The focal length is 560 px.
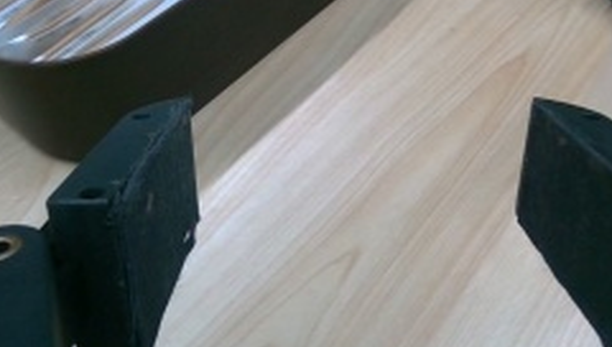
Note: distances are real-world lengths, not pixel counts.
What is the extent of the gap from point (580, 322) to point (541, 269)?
23 millimetres

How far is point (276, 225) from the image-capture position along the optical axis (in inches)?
8.94

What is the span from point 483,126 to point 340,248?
0.092 metres

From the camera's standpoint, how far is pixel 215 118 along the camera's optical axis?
25.7 centimetres

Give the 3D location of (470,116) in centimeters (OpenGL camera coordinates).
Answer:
(7.8, 2.7, -25.8)

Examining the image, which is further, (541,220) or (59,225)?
(541,220)

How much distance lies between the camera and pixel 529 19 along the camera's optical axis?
29.5 cm

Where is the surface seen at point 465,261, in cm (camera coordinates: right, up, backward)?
(6.3, -3.5, -21.9)

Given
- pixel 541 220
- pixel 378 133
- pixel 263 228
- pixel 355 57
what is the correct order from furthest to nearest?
pixel 355 57
pixel 378 133
pixel 263 228
pixel 541 220

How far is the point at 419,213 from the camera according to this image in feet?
0.756

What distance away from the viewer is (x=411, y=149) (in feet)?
0.813

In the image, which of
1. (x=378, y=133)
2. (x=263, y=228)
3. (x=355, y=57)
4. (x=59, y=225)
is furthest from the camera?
(x=355, y=57)

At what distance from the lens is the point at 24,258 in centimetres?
7.2

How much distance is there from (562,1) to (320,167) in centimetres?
17.8

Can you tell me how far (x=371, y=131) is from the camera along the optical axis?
253 mm

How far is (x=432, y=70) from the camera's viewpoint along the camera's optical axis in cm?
27.4

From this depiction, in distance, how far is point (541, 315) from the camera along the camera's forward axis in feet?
0.680

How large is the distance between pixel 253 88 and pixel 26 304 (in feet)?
0.690

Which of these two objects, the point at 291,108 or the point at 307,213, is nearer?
the point at 307,213

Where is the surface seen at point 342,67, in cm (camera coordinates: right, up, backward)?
(1.9, 5.3, -27.4)

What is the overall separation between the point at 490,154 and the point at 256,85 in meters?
0.114

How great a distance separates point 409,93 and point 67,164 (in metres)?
0.159
